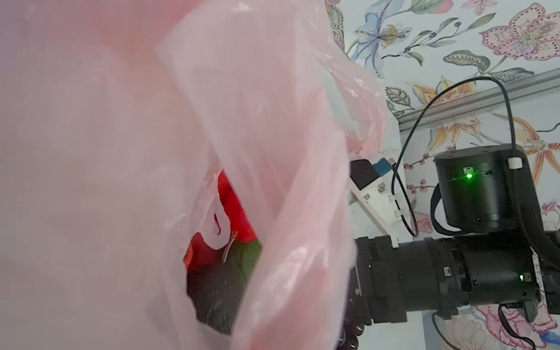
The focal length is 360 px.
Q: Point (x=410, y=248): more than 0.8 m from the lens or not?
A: no
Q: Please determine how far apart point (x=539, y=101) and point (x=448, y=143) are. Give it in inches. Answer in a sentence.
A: From point (x=539, y=101) to point (x=448, y=143) it is 8.0 in.
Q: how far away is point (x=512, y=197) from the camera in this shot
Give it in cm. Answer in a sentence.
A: From where the picture was taken, point (x=512, y=197) is about 29.2 cm away.
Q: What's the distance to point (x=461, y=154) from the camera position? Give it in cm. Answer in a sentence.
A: Point (x=461, y=154) lies at roughly 30.4 cm from the camera.
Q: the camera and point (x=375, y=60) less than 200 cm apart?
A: yes
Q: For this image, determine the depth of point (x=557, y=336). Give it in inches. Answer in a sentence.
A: The range from the camera to point (x=557, y=336) is 27.2 in.
